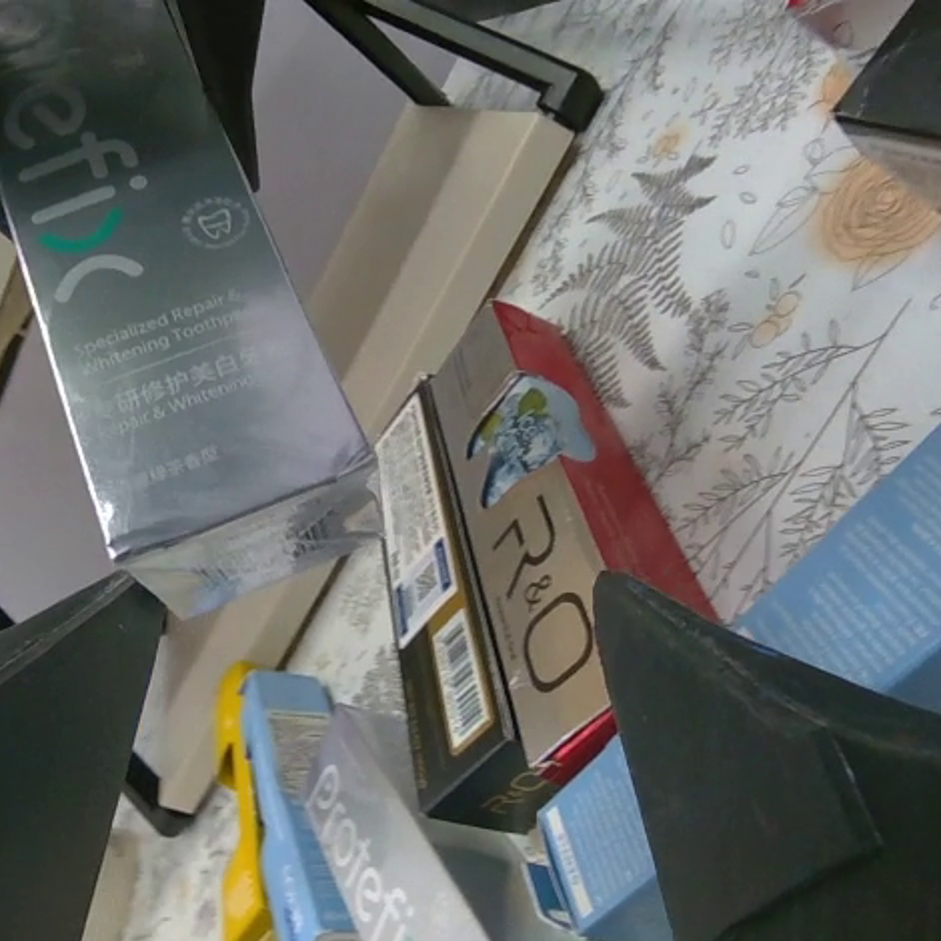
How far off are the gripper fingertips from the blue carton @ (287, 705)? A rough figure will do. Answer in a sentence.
From the end effector fingertips to the blue carton @ (287, 705) it is 26 cm.
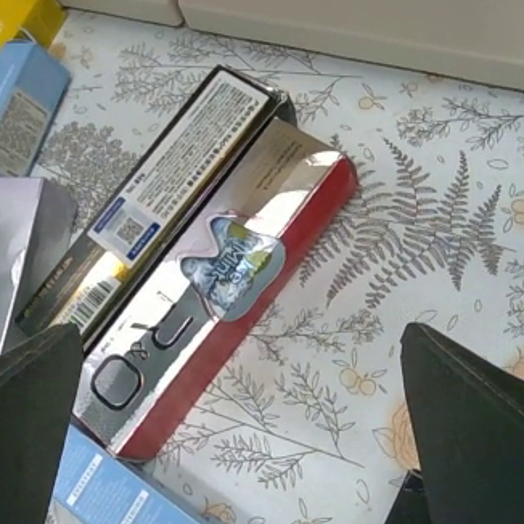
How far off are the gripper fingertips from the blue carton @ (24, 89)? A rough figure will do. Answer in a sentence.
From the end effector fingertips to the blue carton @ (24, 89) it is 32 cm.
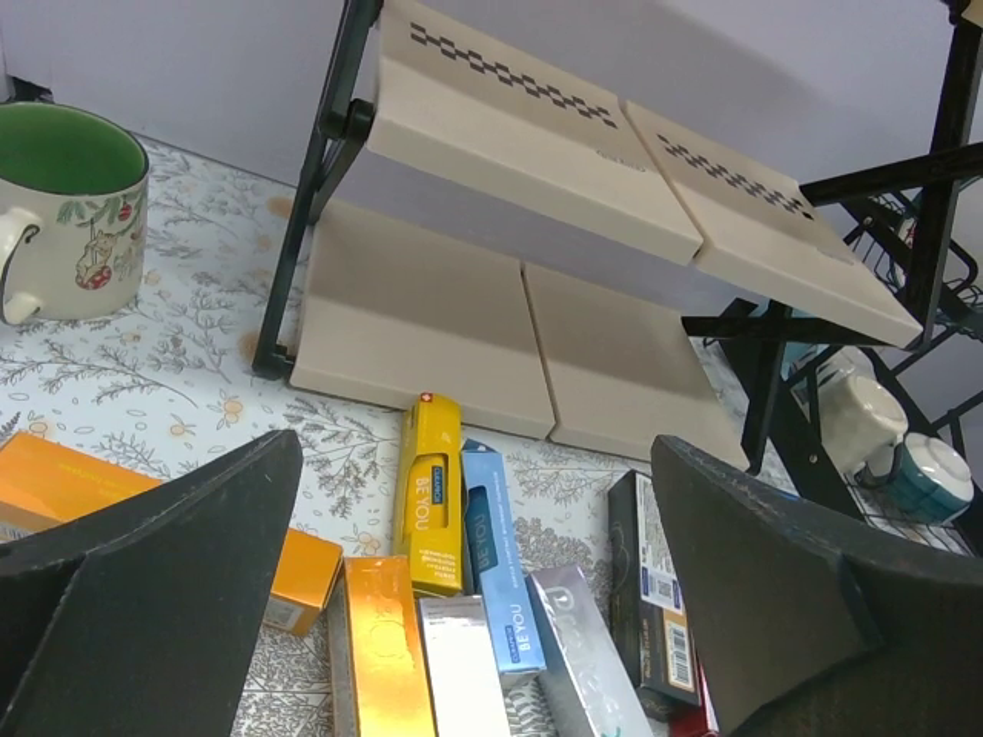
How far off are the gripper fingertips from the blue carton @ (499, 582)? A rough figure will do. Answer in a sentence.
From the end effector fingertips to the blue carton @ (499, 582) it is 27 cm.
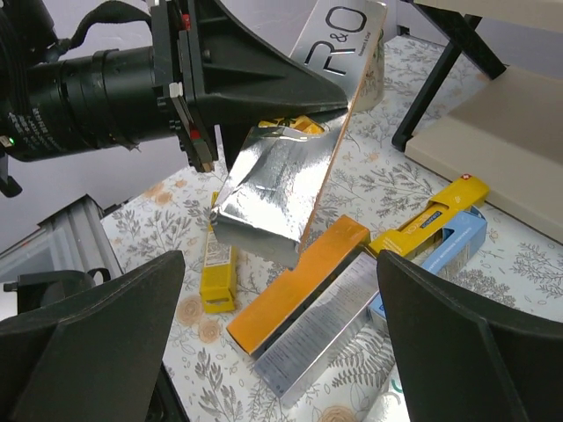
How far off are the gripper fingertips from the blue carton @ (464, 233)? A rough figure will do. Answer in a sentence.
From the end effector fingertips to the blue carton it is 29 cm.
